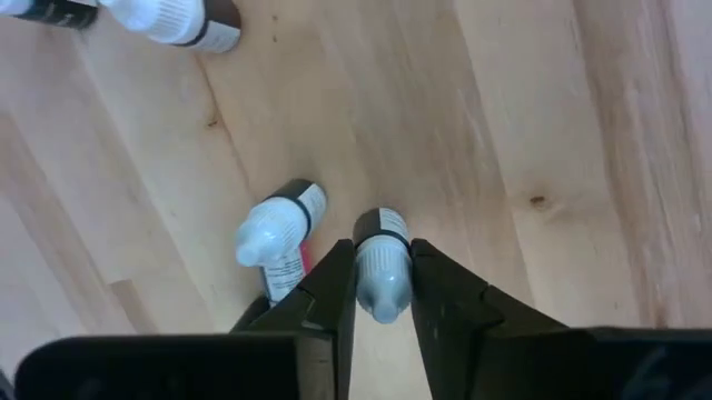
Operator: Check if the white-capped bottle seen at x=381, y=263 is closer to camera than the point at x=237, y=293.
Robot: Yes.
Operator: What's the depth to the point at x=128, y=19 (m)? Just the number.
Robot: 0.088
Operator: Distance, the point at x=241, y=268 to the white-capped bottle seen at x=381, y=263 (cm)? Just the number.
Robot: 8.1
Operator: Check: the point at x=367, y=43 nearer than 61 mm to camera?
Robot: No.
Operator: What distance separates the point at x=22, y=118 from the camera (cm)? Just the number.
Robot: 14.9
